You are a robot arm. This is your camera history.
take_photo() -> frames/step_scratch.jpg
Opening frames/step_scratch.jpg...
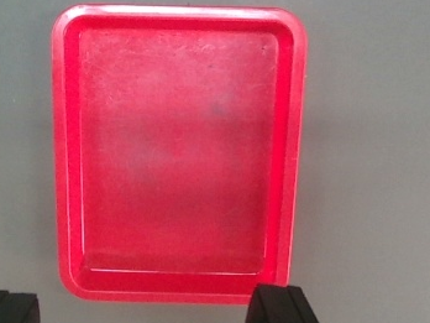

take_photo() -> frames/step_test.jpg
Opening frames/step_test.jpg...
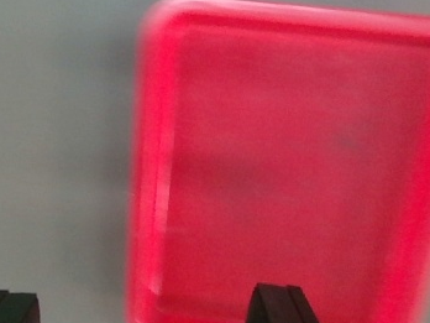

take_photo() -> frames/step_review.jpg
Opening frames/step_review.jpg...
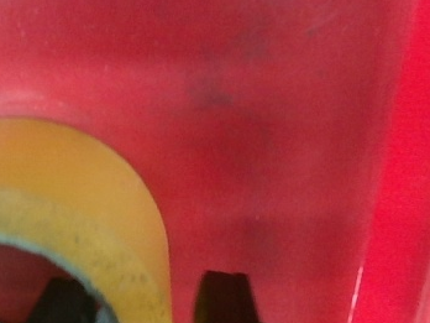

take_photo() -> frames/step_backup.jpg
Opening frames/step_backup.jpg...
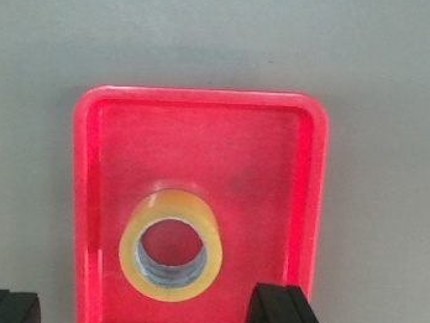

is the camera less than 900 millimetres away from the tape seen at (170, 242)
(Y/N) Y.
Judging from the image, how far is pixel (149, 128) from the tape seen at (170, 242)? 138 millimetres.
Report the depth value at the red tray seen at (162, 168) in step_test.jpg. 432 millimetres.
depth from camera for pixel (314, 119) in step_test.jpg 415 millimetres.
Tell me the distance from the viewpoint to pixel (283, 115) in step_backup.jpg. 527 millimetres.
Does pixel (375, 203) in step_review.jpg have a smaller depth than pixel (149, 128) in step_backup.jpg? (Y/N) Y.
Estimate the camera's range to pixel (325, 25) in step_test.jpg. 369 millimetres.
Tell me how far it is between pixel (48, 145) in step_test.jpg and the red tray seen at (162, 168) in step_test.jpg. 109 millimetres.
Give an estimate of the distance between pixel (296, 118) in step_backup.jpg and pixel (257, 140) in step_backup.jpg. 48 millimetres.
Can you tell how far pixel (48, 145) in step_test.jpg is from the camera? 434 millimetres.
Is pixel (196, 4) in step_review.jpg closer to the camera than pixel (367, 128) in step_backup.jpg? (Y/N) Y.
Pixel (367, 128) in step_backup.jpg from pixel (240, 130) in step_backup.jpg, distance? 139 millimetres.
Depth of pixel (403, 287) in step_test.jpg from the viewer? 452 millimetres.
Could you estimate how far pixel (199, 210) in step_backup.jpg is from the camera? 519 millimetres.
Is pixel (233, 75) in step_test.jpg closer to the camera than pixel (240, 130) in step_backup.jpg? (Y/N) Y.
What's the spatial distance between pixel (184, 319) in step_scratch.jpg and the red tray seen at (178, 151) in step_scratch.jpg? 215 millimetres.
